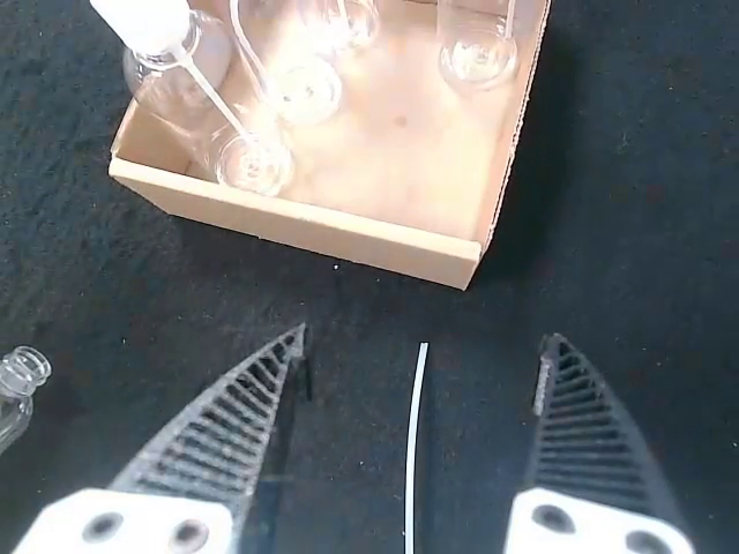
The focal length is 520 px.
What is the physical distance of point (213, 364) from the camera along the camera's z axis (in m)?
0.240

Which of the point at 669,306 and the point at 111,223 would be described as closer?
the point at 669,306

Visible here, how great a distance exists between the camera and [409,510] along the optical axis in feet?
0.701

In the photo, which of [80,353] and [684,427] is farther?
[80,353]

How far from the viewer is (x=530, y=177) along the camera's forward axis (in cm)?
24.0

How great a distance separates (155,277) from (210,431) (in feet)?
0.582

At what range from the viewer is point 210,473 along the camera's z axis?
88 millimetres

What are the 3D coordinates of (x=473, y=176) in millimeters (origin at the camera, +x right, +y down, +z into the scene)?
(51, -44, 243)

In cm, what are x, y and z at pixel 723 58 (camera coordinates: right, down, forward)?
(16.5, -9.7, 23.9)

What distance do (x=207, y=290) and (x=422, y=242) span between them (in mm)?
114

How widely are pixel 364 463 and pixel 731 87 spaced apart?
0.233 metres

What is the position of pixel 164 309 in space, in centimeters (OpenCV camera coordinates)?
(-9.5, 1.9, 25.0)

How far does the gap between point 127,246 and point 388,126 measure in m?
0.142

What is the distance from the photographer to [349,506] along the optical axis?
8.56 inches

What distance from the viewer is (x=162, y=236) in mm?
260

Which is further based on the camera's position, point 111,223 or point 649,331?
point 111,223

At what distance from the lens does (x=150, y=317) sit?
0.251 metres

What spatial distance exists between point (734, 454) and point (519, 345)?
8.9 centimetres

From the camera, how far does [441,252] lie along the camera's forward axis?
0.190 m

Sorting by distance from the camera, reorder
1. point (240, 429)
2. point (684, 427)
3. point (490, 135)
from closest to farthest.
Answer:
point (240, 429) → point (684, 427) → point (490, 135)

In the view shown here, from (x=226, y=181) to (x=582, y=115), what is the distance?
171 mm

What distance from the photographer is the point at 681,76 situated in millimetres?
240

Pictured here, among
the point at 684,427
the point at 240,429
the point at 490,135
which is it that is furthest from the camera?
the point at 490,135
